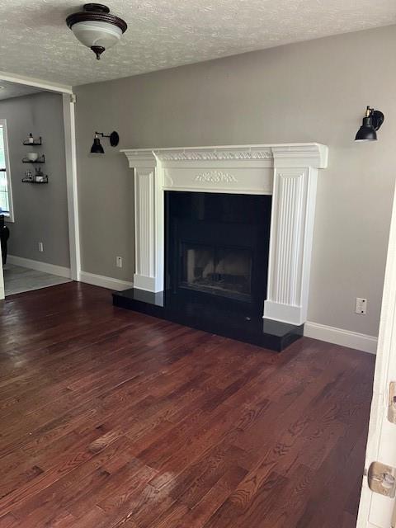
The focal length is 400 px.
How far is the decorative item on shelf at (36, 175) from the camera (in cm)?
552.5
